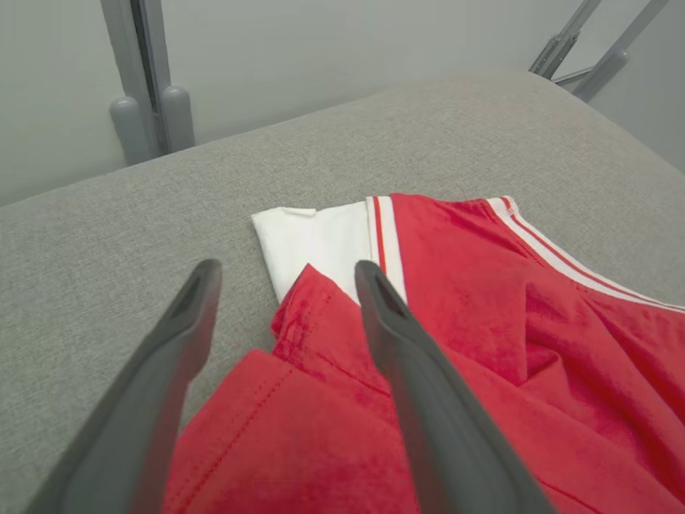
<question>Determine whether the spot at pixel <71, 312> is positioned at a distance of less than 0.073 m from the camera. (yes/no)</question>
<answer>no</answer>
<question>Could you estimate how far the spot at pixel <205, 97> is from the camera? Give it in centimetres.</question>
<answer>48.8</answer>
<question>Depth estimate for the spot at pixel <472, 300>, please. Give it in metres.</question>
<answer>0.198</answer>
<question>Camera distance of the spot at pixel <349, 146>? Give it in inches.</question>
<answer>10.7</answer>
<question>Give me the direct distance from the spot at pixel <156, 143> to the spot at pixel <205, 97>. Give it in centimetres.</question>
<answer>10.2</answer>
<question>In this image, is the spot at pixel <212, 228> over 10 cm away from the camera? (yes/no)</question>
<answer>yes</answer>
